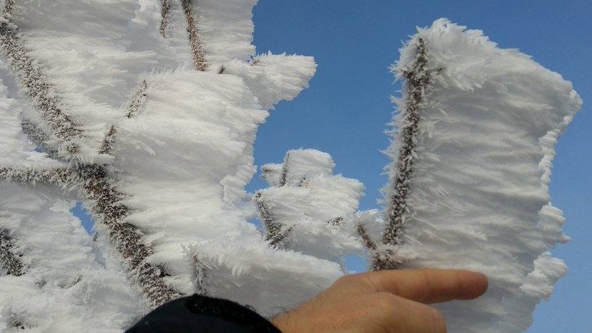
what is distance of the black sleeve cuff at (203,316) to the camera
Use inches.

It's roughly 15.3 in from the lens.

